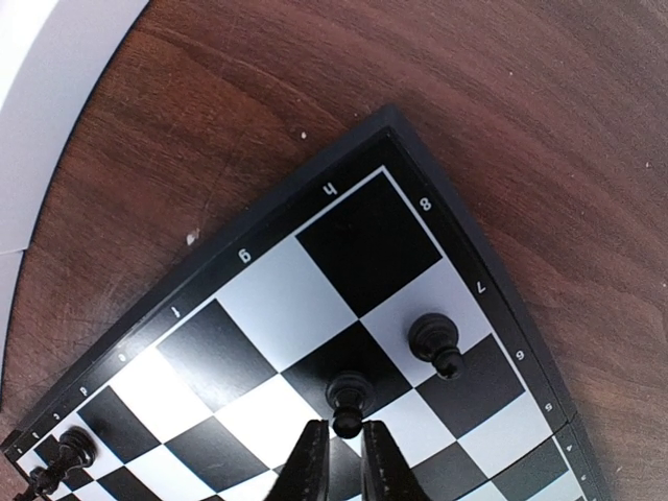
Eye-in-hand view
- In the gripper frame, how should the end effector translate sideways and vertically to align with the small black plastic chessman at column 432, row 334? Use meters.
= right by 0.026; up by 0.024
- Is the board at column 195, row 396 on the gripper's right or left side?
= left
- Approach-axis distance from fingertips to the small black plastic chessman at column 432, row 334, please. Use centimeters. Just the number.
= 1.8
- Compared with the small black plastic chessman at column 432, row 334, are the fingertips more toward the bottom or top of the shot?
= bottom
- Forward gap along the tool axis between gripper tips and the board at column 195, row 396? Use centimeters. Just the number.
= 1.7
